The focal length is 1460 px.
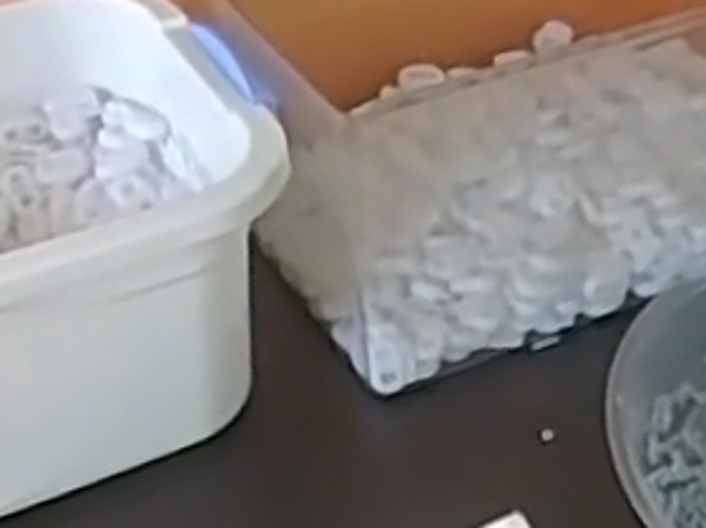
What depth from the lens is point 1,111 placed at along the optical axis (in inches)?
25.10

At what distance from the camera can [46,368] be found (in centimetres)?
51.7

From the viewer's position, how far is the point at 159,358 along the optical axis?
53.2cm

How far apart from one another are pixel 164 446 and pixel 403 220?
6.35 inches

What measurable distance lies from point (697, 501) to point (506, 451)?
0.10m

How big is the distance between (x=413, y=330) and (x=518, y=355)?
4.8 cm

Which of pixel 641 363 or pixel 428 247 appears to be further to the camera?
pixel 428 247

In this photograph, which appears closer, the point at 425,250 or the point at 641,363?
the point at 641,363

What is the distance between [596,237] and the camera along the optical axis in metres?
0.62

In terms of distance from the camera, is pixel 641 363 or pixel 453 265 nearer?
pixel 641 363

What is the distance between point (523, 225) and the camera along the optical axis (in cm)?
63.7

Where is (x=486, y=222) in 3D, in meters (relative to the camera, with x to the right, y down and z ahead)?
(0.059, -0.018, 0.647)

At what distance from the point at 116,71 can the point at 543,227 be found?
196mm

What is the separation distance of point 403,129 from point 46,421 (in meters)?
0.25

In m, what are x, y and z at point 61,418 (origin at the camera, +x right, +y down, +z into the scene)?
(-0.102, 0.054, 0.532)

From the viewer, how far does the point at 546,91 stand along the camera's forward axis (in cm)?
73.1

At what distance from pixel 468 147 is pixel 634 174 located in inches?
3.38

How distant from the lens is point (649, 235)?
2.042ft

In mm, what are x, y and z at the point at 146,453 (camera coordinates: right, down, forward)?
(-76, 70, 556)

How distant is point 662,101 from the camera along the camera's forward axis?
2.368 feet

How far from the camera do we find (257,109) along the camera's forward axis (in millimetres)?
539
